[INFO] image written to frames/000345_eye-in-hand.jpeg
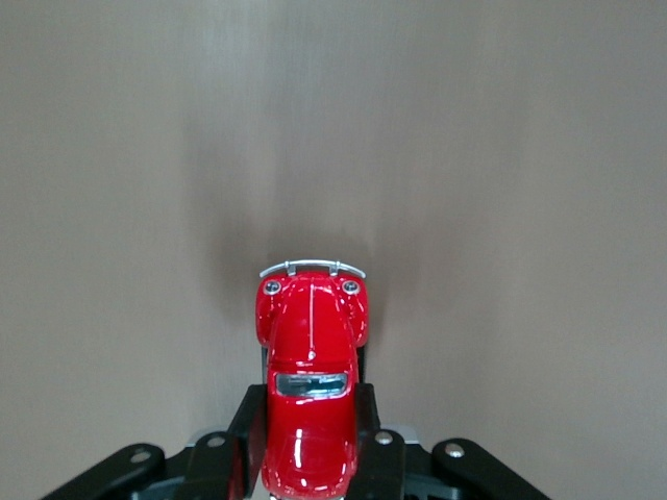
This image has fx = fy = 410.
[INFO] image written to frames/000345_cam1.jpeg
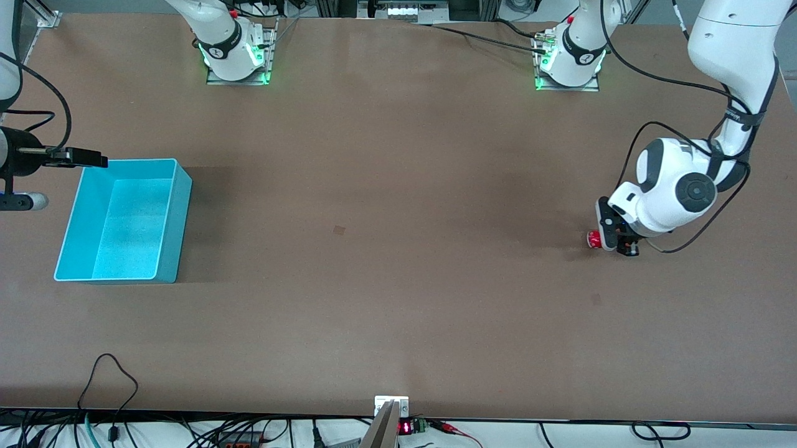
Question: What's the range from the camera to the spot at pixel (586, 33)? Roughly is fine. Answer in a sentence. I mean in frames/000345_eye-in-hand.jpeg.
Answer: It's 157 millimeters away.

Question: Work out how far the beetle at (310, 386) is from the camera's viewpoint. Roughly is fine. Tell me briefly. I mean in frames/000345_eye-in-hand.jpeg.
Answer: Approximately 138 millimeters.

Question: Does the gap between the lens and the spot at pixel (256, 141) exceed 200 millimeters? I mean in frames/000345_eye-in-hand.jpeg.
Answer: nope

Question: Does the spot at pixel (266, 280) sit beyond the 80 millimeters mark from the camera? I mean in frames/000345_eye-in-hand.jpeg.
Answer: yep

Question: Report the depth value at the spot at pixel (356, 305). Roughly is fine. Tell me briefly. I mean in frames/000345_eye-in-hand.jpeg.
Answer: Roughly 147 millimeters.

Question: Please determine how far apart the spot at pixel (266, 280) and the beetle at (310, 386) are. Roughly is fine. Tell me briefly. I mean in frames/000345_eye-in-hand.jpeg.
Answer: Approximately 41 millimeters.

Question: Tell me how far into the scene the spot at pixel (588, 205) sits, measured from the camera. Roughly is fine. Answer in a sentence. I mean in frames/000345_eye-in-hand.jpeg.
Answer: That's 169 millimeters.

